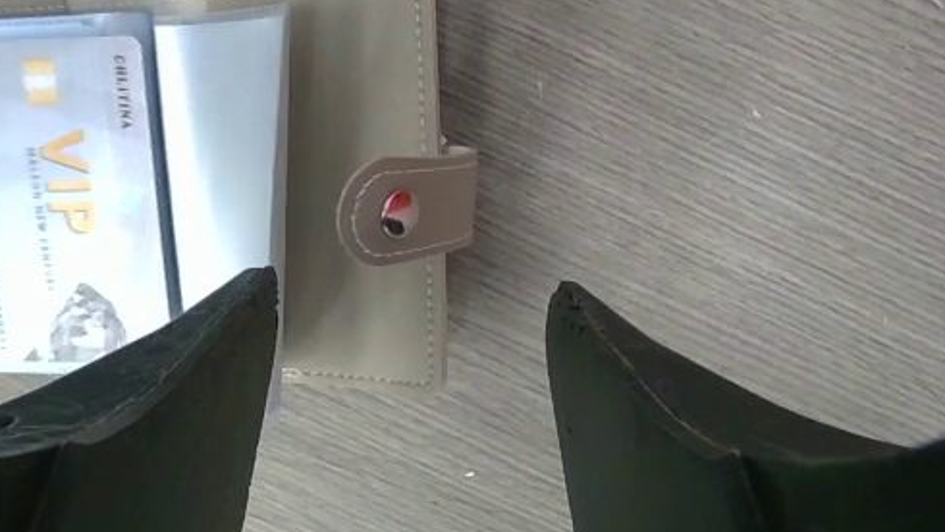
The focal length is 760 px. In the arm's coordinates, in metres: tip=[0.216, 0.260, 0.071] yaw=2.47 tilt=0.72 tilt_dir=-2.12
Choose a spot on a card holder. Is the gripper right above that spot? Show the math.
Card holder: pixel (377, 187)
Spot straight below the gripper: (418, 270)
Error right in the picture ≈ -0.007 m
Error up in the picture ≈ 0.020 m
Picture right, in the arm's axes = (cos(yaw), sin(yaw)) = (cos(2.47), sin(2.47)) = (-0.783, 0.622)
Picture up, in the arm's axes = (-sin(yaw), cos(yaw)) = (-0.622, -0.783)
Move = error right × picture right + error up × picture up = -0.007 × (-0.783, 0.622) + 0.020 × (-0.622, -0.783) = (-0.007, -0.020) m
New position = tip + move = (0.216, 0.260) + (-0.007, -0.020) = (0.209, 0.240) m
Distance to move = √((-0.007)² + (-0.020)²) = 0.021 m
Lined up (within 0.02 m)? 0.021 ≥ 0.02, so no
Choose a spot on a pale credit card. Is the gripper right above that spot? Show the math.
Pale credit card: pixel (35, 133)
Spot straight below the gripper: (418, 270)
Error right in the picture ≈ -0.104 m
Error up in the picture ≈ 0.027 m
Picture right, in the arm's axes = (cos(yaw), sin(yaw)) = (cos(2.47), sin(2.47)) = (-0.783, 0.622)
Picture up, in the arm's axes = (-sin(yaw), cos(yaw)) = (-0.622, -0.783)
Move = error right × picture right + error up × picture up = -0.104 × (-0.783, 0.622) + 0.027 × (-0.622, -0.783) = (0.065, -0.086) m
New position = tip + move = (0.216, 0.260) + (0.065, -0.086) = (0.281, 0.174) m
Distance to move = √(0.065² + (-0.086)²) = 0.108 m
Lined up (within 0.02 m)? 0.108 ≥ 0.02, so no
